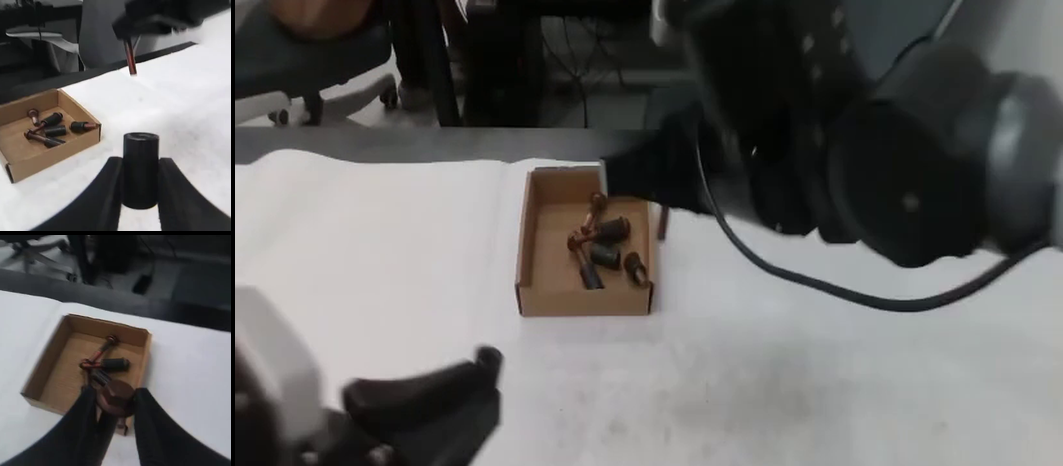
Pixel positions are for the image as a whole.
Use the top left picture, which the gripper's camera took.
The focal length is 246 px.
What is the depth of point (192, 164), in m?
0.402
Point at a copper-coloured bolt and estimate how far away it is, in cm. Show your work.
Location: (129, 58)
Edges: (127, 40), (134, 74)
Apparent size = sqrt((134 - 127)**2 + (74 - 40)**2) = 35 px
True size ~ 4.3 cm
Depth = focal length * true size / apparent size = 246 * 4.3 / 35 = 30.2 cm
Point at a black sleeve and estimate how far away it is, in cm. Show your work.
Location: (140, 145)
Edges: (138, 209), (140, 132)
Apparent size = sqrt((140 - 138)**2 + (209 - 132)**2) = 77 px
True size ~ 3.4 cm
Depth = focal length * true size / apparent size = 246 * 3.4 / 77 = 10.9 cm
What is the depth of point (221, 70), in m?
0.723
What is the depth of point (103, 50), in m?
1.123
